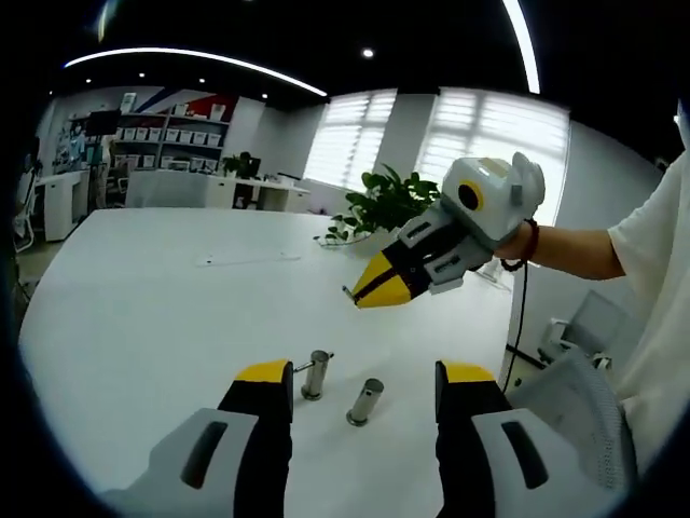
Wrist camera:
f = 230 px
From this vantage point, how far off is point x=512, y=146? 1871mm.
From this vantage point, how far off is point x=185, y=234? 530mm.
From this vantage point, how far off is point x=212, y=246? 519mm.
From this vantage point, how far off is point x=280, y=281? 473mm.
From this vantage point, how far off is point x=399, y=316? 475mm.
From this vantage point, how far off is point x=198, y=234? 560mm.
Where along the depth axis is point x=534, y=126, counting from the camera? 1643mm.
